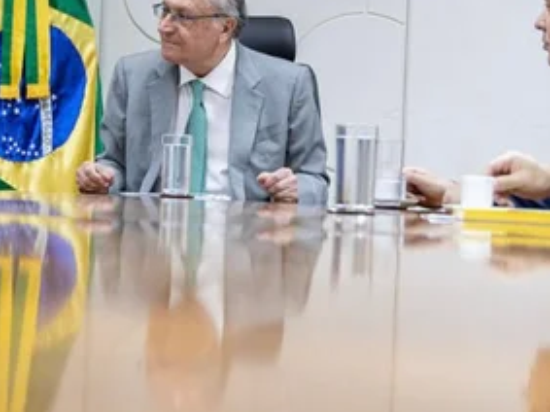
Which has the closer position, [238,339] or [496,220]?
[238,339]

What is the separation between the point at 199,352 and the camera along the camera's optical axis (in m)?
0.55

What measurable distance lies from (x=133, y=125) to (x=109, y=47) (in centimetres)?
153

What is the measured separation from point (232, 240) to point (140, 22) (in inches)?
146

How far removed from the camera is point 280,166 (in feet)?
11.8

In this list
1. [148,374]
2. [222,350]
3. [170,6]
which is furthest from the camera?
[170,6]

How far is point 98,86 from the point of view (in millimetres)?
4681

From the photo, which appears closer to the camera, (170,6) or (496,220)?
(496,220)

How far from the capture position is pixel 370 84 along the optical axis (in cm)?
502

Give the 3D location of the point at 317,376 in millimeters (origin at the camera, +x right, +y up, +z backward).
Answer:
(16, -63, -503)

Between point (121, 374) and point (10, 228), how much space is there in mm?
982

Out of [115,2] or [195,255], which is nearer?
[195,255]

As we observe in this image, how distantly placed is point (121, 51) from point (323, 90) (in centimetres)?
79

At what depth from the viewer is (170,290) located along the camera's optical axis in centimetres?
83

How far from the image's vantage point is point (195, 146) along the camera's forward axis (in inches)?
140

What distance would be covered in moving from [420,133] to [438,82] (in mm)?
201

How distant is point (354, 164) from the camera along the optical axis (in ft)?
7.98

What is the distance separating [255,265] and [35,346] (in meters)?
0.59

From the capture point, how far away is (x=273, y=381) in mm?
479

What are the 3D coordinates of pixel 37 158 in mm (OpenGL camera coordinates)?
(-825, 164, -4592)

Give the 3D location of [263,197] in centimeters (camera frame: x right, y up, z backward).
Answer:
(-3, 2, -351)

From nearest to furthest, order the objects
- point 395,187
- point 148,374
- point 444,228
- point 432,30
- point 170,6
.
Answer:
point 148,374, point 444,228, point 395,187, point 170,6, point 432,30

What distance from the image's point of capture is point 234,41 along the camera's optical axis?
378 cm
